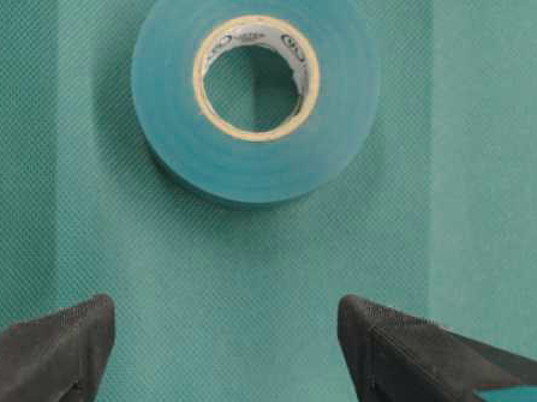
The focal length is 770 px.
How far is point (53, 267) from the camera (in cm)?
23.3
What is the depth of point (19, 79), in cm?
23.5
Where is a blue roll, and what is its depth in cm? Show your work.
Location: (238, 167)
Edges: (135, 103), (376, 103)
Size in pixels = 376 - 135 = 241 px
Actual size ~ 7.0 cm
Depth = focal length * actual size / size in pixels = 770 * 7.0 / 241 = 22.4 cm
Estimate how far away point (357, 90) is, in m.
0.222
